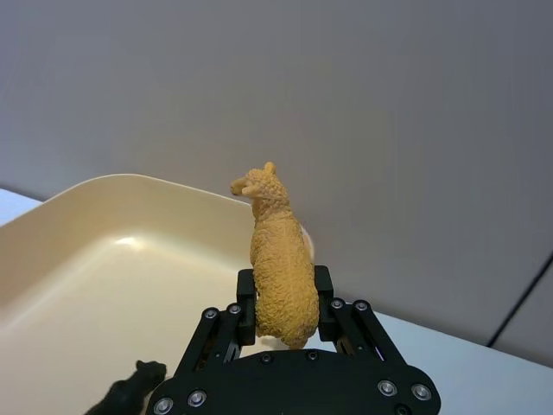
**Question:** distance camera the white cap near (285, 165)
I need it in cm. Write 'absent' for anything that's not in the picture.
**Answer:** absent

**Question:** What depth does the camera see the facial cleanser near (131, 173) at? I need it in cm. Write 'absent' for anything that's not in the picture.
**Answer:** absent

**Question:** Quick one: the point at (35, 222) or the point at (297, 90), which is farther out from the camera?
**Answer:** The point at (35, 222) lies farther out.

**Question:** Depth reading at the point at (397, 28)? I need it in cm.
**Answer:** Estimated at 18.7 cm.

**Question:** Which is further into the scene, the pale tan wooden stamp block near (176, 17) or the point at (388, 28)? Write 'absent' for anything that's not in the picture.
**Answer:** absent

